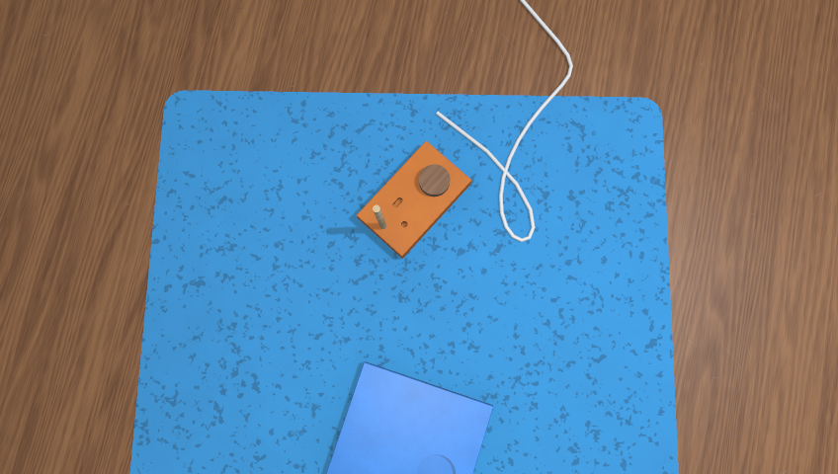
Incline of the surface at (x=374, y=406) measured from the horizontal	0 deg
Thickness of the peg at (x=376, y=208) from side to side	0.5 centimetres
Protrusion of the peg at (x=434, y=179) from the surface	0.8 centimetres
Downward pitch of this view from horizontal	81 deg
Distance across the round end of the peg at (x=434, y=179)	2.4 centimetres
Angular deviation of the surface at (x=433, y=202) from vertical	90 deg
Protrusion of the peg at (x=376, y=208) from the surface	6.6 centimetres
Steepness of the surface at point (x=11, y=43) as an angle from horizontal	0 deg
